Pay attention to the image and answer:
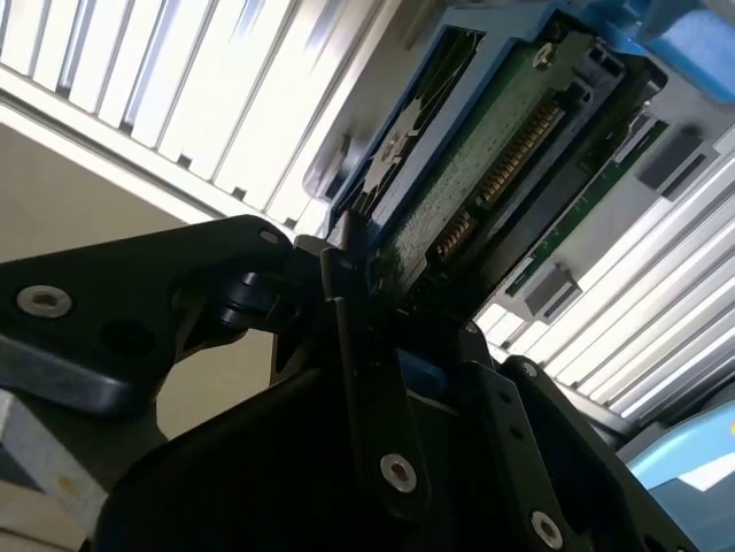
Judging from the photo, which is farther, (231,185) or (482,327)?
(482,327)

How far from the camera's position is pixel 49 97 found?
291mm

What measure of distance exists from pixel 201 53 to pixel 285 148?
7.4 centimetres

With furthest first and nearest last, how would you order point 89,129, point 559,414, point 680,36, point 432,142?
point 89,129 > point 432,142 > point 559,414 > point 680,36

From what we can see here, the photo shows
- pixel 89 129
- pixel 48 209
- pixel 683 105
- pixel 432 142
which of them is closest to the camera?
pixel 432 142

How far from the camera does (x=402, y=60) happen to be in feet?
0.867

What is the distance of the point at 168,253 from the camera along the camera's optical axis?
0.090 m

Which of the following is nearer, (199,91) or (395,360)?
(395,360)

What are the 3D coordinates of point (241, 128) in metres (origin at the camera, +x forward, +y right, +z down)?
(0.294, -0.080, -0.094)

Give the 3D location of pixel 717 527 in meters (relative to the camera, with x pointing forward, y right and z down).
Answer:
(0.421, 0.328, 0.236)

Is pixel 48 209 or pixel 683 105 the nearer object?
pixel 683 105

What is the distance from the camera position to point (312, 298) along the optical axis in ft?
0.369

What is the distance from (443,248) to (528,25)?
0.056 metres

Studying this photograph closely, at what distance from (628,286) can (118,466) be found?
1.168ft

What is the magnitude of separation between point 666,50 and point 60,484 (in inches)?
4.58

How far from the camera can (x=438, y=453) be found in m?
0.084

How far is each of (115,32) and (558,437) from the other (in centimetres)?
31.3

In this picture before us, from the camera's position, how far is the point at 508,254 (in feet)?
0.349

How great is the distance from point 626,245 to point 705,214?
5.2 cm

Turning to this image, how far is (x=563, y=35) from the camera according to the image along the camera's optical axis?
9.9 cm

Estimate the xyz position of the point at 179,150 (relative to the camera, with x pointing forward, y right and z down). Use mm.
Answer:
(304, -124, -83)

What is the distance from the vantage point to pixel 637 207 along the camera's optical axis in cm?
29.7

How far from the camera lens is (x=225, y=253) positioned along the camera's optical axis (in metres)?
0.098
